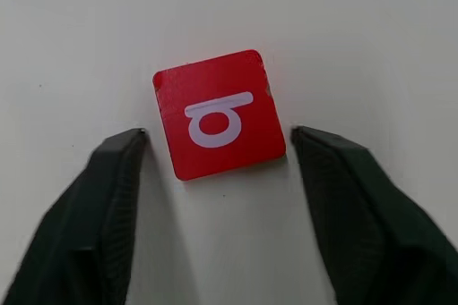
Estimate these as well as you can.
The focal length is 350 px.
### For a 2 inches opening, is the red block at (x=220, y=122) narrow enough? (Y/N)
Y

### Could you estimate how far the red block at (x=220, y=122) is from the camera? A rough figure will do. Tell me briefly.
The camera sees the red block at (x=220, y=122) at a depth of 4 inches.

